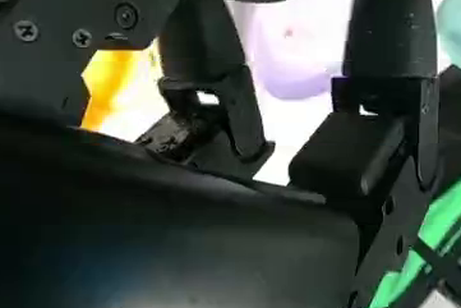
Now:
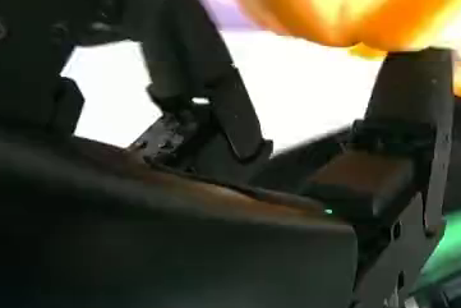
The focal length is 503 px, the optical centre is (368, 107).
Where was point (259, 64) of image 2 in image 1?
[315, 111]
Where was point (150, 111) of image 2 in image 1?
[257, 172]
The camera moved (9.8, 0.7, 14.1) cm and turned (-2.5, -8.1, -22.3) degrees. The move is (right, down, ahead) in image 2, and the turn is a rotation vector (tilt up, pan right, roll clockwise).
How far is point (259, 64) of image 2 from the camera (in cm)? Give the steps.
In image 1: (315, 111)
Lens distortion: small
With the camera's turn undone = (315, 111) rotated by (2.5, 8.1, 22.3) degrees = (391, 83)
Parallax in x = 391 − 259 = 132 px
Pixels from centre = 391 − 368 = 23 px
Depth = (focal length × move right − pixels from centre × move ahead) / parallax = (503 × 9.8 − 23 × 14.1) / 132 = (4929.4 − 324.3) / 132 = 4605.1 / 132 = 34.9 cm
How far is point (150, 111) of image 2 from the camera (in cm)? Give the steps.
In image 1: (257, 172)
Lens distortion: small
With the camera's turn undone = (257, 172) rotated by (2.5, 8.1, 22.3) degrees = (317, 117)
Parallax in x = 317 − 150 = 167 px
Pixels from centre = 317 − 368 = -51 px
Depth = (focal length × move right − pixels from centre × move ahead) / parallax = (503 × 9.8 − (-51) × 14.1) / 167 = (4929.4 − (-719.1)) / 167 = 5648.5 / 167 = 33.8 cm
